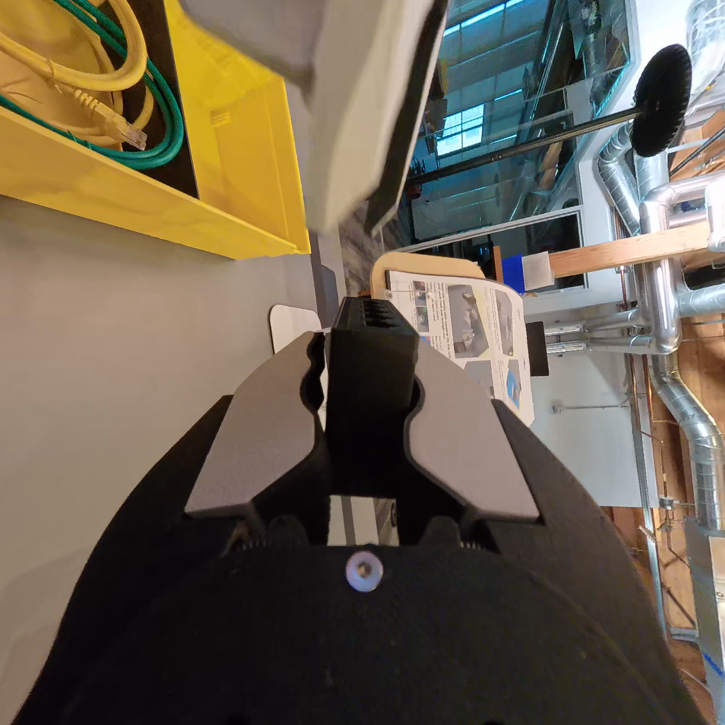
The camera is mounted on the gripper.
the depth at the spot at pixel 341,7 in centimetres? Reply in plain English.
As far as I can tell, the spot at pixel 341,7 is 6.3 cm from the camera.

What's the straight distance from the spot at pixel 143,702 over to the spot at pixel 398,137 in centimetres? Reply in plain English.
A straight line from the spot at pixel 143,702 to the spot at pixel 398,137 would be 18.8 cm long.

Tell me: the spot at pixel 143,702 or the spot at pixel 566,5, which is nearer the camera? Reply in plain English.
In the comparison between the spot at pixel 143,702 and the spot at pixel 566,5, the closer to the camera is the spot at pixel 143,702.

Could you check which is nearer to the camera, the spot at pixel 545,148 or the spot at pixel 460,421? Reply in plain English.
Of the spot at pixel 460,421 and the spot at pixel 545,148, the one nearer the lens is the spot at pixel 460,421.

